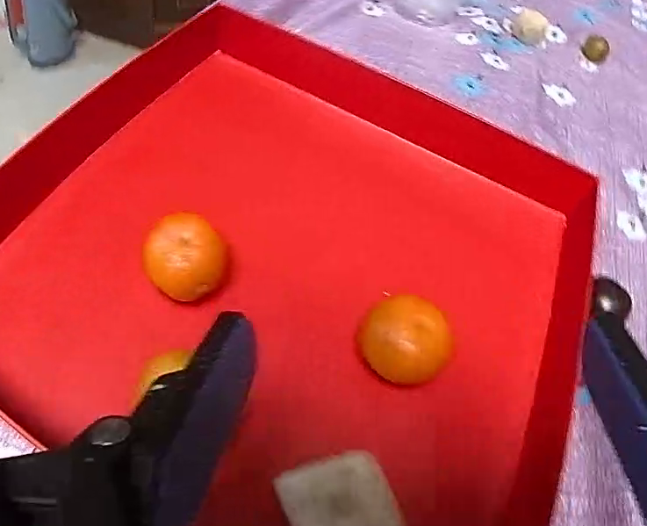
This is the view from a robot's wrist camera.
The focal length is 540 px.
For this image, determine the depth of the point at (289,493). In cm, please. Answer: around 15.0 centimeters
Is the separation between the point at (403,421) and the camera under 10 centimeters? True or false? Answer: false
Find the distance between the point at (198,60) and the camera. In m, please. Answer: around 0.292 meters
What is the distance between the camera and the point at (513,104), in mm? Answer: around 341 millimeters
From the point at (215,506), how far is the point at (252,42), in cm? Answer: around 23.9 centimeters
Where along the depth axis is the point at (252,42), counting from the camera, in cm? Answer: around 28.9 centimeters
